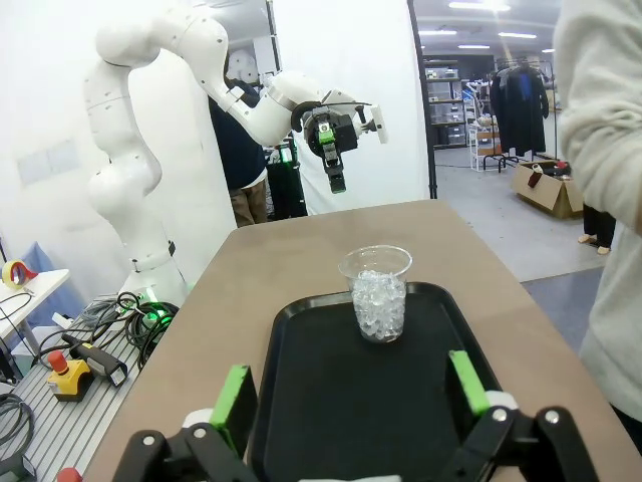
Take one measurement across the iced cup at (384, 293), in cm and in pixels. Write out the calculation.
Actual size ≈ 7.0 cm
Opposite edges: (350, 289), (406, 296)
Size in pixels = √((406 − 350)² + (296 − 289)²) = 56 px
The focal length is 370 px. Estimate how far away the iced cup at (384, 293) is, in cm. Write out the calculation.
Distance = focal length × actual size / size in pixels = 370 × 7.0 / 56 = 46.2 cm
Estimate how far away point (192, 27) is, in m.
0.62
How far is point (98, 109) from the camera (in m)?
0.65
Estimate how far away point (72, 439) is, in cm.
49.3
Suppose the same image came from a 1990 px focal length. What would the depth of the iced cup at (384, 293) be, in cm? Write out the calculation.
Distance = focal length × actual size / size in pixels = 1990 × 7.0 / 56 = 248.8 cm
